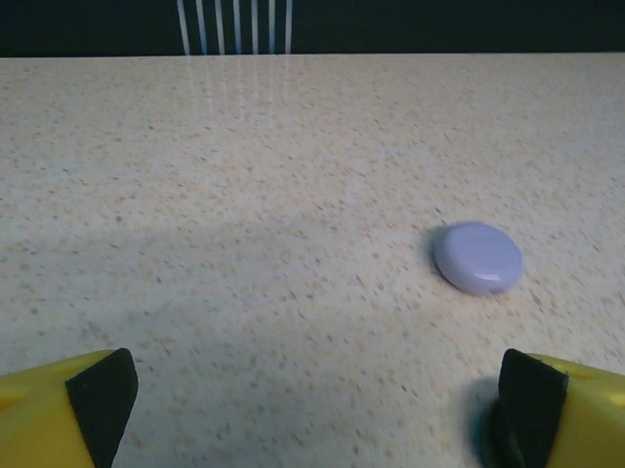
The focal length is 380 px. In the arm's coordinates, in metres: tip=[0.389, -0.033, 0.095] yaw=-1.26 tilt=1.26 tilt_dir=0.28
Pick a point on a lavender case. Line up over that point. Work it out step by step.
Lavender case: at (478, 257)
Spot straight below the gripper: (297, 464)
Error right in the image ~ 0.096 m
Error up in the image ~ 0.102 m
Image right, in the arm's axes = (cos(yaw), sin(yaw)) = (cos(-1.26), sin(-1.26)) = (0.306, -0.952)
Image up, in the arm's axes = (-sin(yaw), cos(yaw)) = (0.952, 0.306)
Move = error right * image right + error up * image up = 0.096 * (0.306, -0.952) + 0.102 * (0.952, 0.306) = (0.126, -0.060) m
New position = tip + move = (0.389, -0.033) + (0.126, -0.060) = (0.515, -0.093) m
Length of the move = sqrt(0.126**2 + (-0.060)**2) = 0.140 m
Already lined up (within 0.02 m)? 0.140 >= 0.02, so no
